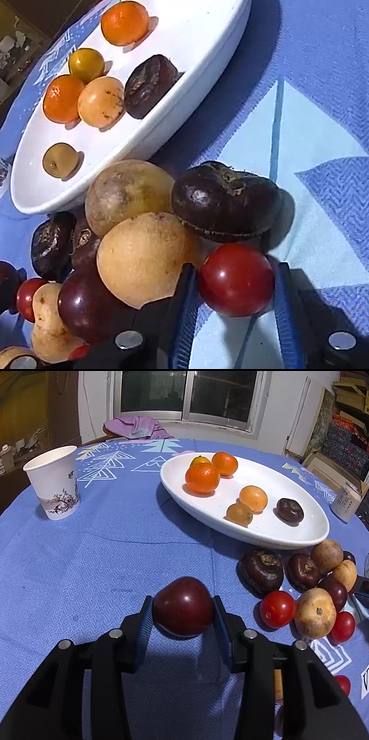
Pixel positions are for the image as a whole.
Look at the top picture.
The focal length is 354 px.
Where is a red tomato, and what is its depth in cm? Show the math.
Position in the image: (236, 277)
Endpoints: (236, 242), (236, 317)
Size in pixels = 317 - 242 = 75 px
True size ~ 2.6 cm
Distance from the camera = focal length * true size / size in pixels = 354 * 2.6 / 75 = 12.3 cm
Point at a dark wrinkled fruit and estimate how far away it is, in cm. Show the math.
Position in the image: (226, 200)
Endpoints: (173, 187), (275, 221)
Size in pixels = sqrt((275 - 173)**2 + (221 - 187)**2) = 108 px
True size ~ 4.0 cm
Distance from the camera = focal length * true size / size in pixels = 354 * 4.0 / 108 = 13.1 cm
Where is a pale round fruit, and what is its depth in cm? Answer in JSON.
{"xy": [145, 258], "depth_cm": 12.2}
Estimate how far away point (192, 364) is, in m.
0.131
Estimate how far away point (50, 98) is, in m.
0.278
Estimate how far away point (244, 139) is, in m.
0.177
